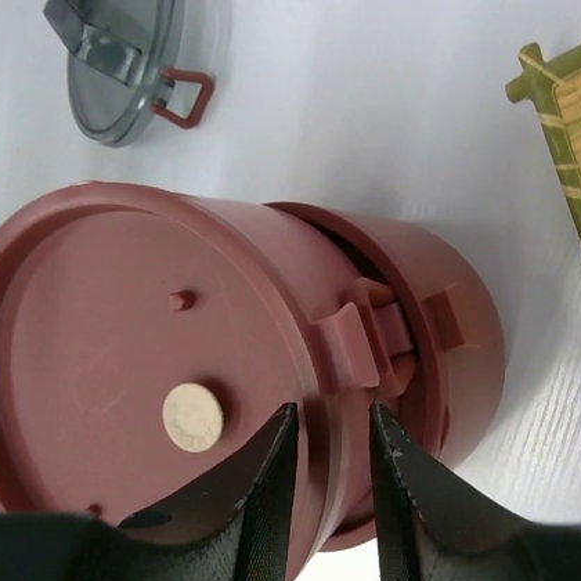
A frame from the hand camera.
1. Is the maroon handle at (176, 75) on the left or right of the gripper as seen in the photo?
Relative to the end effector, the maroon handle at (176, 75) falls on the left.
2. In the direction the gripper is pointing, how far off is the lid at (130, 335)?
Along the tool axis, the lid at (130, 335) sits beyond the tool tip by 3.3 centimetres.
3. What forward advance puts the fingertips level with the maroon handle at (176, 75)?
Along the tool axis, the maroon handle at (176, 75) sits beyond the tool tip by 26.0 centimetres.
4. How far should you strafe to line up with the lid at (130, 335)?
The lateral move that lines the hand up with the lid at (130, 335) is 6.5 centimetres to the left.
